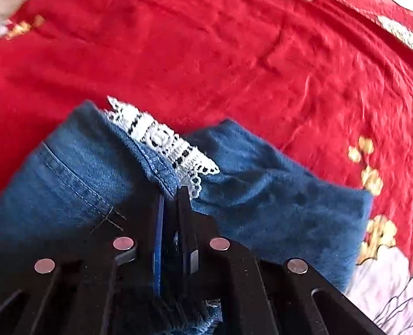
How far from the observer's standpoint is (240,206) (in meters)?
0.123

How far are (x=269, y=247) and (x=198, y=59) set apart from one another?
6.19 inches

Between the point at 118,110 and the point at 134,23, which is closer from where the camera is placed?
the point at 118,110

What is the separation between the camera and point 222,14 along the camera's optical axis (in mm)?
227

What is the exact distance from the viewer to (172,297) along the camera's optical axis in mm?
87

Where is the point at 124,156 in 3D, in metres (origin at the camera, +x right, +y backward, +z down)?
(-0.039, -0.116, -0.005)

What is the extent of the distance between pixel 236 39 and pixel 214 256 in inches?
7.90

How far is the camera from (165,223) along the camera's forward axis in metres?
0.104

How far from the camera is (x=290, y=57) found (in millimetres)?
203

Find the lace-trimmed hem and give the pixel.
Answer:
[164,140]

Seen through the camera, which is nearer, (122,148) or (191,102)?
(122,148)

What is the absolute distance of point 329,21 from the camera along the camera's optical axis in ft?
0.785

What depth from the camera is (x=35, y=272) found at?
0.058 metres

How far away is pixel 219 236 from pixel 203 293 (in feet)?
0.070

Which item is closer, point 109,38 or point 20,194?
point 20,194

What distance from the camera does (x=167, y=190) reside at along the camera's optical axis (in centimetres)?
11.4

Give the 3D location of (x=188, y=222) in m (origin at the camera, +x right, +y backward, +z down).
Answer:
(-0.006, -0.088, 0.020)

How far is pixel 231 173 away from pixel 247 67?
110mm
